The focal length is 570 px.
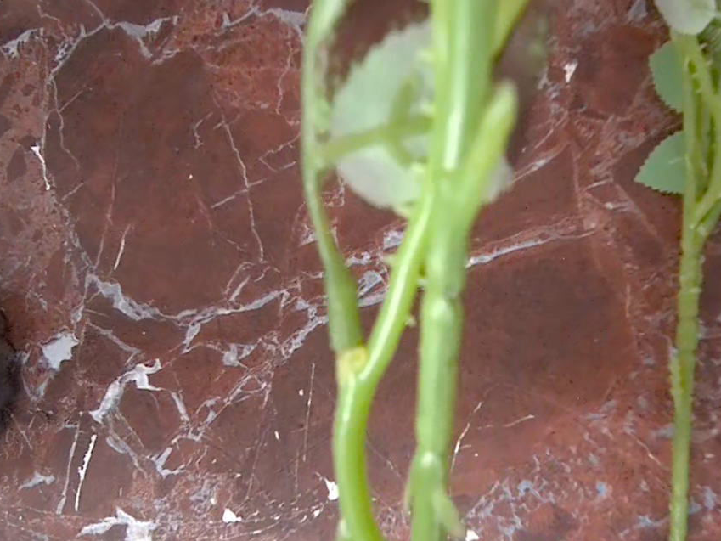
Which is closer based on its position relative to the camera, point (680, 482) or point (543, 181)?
point (680, 482)

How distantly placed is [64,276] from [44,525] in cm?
10.8

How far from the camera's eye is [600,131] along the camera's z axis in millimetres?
198

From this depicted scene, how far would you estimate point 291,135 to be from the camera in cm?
25.3

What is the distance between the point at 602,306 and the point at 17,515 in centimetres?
27.4

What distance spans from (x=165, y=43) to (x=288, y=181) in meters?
0.101

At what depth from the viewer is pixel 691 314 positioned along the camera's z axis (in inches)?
6.37

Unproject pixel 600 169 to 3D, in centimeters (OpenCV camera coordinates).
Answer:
(8.4, -3.3, 19.5)

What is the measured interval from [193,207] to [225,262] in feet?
0.101

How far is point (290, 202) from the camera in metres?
0.246

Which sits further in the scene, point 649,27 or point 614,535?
point 649,27

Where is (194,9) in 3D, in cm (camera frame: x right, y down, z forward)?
(-7.6, -11.3, 29.0)

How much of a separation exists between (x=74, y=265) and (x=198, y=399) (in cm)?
9.7

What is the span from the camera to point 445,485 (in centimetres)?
6.1

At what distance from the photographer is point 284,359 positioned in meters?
0.234

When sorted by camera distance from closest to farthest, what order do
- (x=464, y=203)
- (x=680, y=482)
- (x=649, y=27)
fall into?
(x=464, y=203) < (x=680, y=482) < (x=649, y=27)

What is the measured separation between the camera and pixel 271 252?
0.807ft

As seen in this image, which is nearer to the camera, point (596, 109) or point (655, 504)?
point (655, 504)

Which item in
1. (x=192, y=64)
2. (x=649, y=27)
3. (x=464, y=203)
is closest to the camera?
(x=464, y=203)

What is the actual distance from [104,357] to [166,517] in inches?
2.97

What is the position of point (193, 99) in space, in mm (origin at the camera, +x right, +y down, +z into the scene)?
(-75, -72, 280)

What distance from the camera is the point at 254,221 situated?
0.253 metres

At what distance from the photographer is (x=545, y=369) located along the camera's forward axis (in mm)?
190
